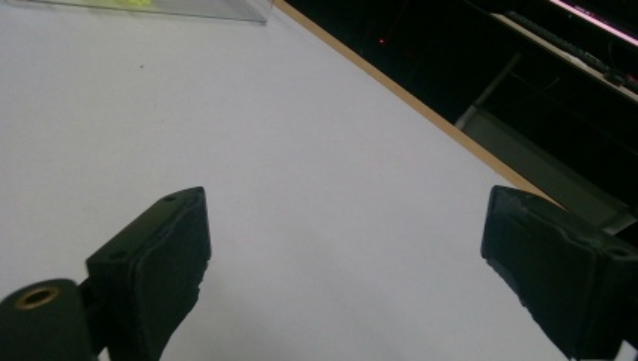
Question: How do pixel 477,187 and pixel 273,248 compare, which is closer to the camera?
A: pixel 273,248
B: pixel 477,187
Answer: A

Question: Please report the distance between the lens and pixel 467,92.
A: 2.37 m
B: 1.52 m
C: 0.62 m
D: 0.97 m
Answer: B

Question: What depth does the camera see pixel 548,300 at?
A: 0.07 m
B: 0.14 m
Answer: A

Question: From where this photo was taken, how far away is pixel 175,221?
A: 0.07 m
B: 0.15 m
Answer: A

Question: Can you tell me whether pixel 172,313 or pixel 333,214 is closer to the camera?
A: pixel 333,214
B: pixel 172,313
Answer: B

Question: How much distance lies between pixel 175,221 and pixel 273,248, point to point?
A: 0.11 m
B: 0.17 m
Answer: A

